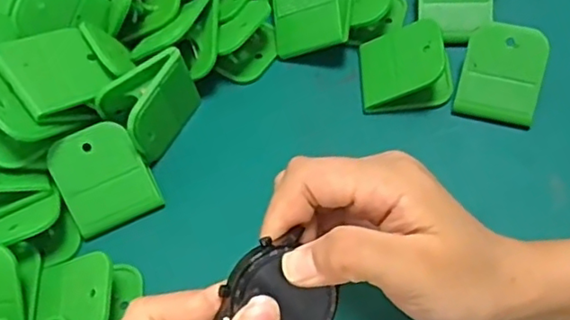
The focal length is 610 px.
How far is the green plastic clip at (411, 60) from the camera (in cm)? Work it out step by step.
Edge pixels: (360, 70), (450, 70)
Physical size ≈ 5.5 cm
Size in pixels = 450 − 360 = 90 px
Distance from the camera = focal length × physical size / size in pixels = 610 × 5.5 / 90 = 37.3 cm
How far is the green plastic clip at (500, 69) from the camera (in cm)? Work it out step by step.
Edge pixels: (513, 24), (490, 121)
Physical size ≈ 5.9 cm
Size in pixels = √((513 − 490)² + (121 − 24)²) = 100 px
Distance from the camera = focal length × physical size / size in pixels = 610 × 5.9 / 100 = 36.0 cm
